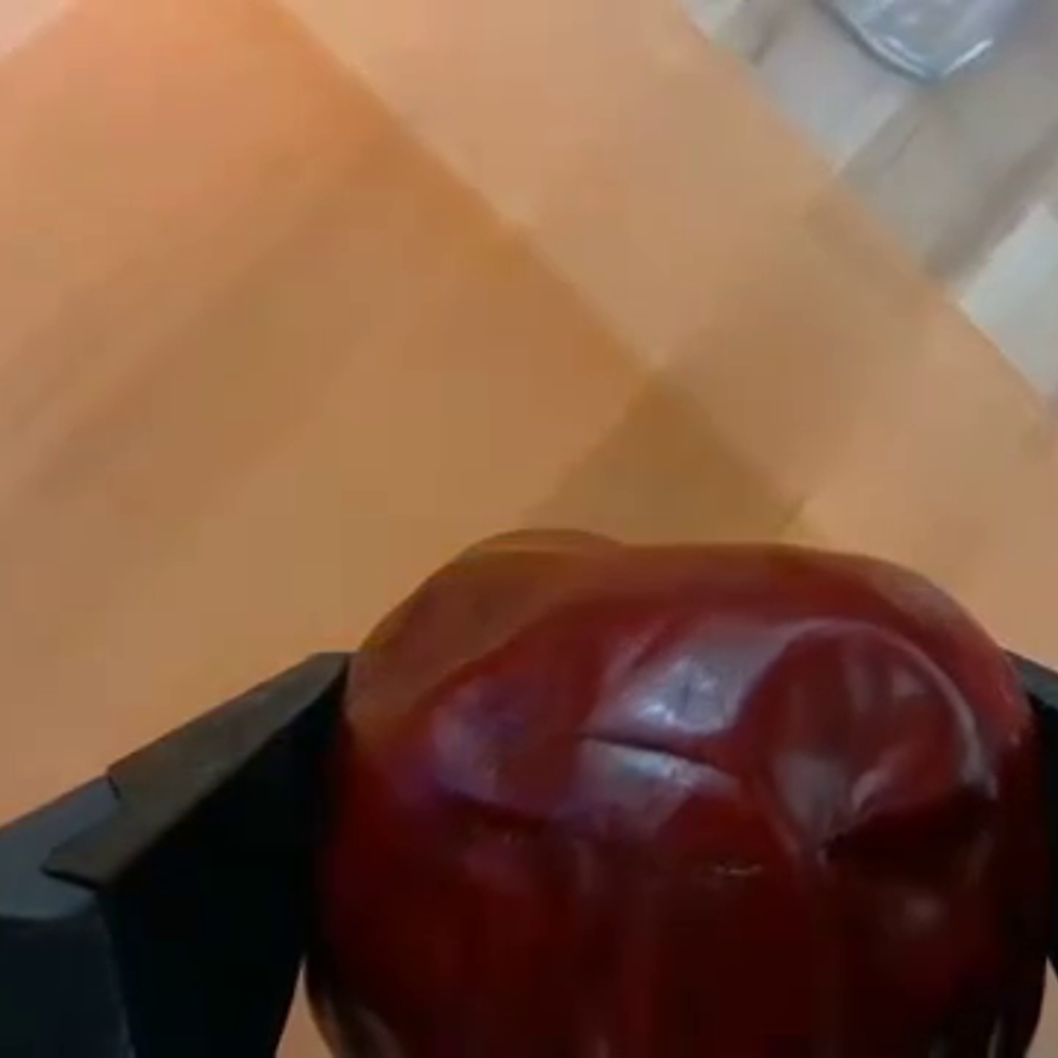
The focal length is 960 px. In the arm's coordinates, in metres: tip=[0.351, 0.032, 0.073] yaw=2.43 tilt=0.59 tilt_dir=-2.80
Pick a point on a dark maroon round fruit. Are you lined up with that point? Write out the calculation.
Dark maroon round fruit: at (680, 794)
Where the gripper would land: (670, 703)
Error right in the picture ≈ -0.015 m
Error up in the picture ≈ -0.006 m
Picture right, in the arm's axes = (cos(yaw), sin(yaw)) = (cos(2.43), sin(2.43)) = (-0.757, 0.653)
Picture up, in the arm's axes = (-sin(yaw), cos(yaw)) = (-0.653, -0.757)
Move = error right × picture right + error up × picture up = -0.015 × (-0.757, 0.653) + (-0.006) × (-0.653, -0.757) = (0.015, -0.005) m
New position = tip + move = (0.351, 0.032) + (0.015, -0.005) = (0.366, 0.027) m
Distance to move = √(0.015² + (-0.005)²) = 0.016 m
Lined up (within 0.02 m)? 0.016 < 0.02, so yes
